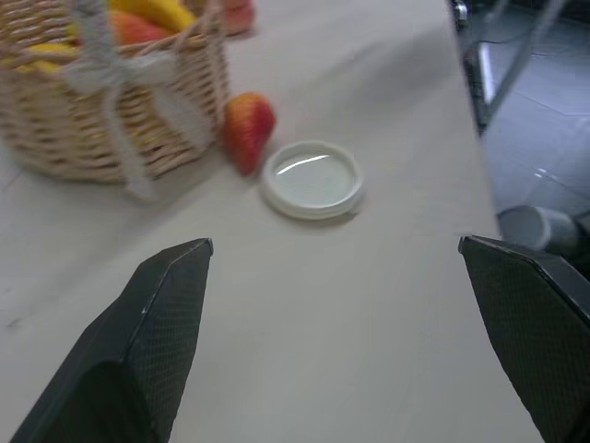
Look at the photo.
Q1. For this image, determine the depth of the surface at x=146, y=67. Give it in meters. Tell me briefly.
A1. Approximately 0.220 meters.

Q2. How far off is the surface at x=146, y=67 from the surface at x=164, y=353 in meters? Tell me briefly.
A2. 0.205 meters or so.

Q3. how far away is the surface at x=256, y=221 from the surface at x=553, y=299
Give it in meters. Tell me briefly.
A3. The distance is about 0.231 meters.

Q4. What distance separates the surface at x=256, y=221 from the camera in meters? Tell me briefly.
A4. Roughly 0.283 meters.

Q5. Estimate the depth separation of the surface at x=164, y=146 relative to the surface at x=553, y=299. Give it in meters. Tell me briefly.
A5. Around 0.210 meters deeper.

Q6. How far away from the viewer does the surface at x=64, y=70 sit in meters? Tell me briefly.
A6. Close to 0.210 meters.

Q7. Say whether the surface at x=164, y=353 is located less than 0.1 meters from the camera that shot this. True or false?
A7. True.

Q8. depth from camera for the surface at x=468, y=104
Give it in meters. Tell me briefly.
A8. The surface at x=468, y=104 sits about 0.392 meters away.

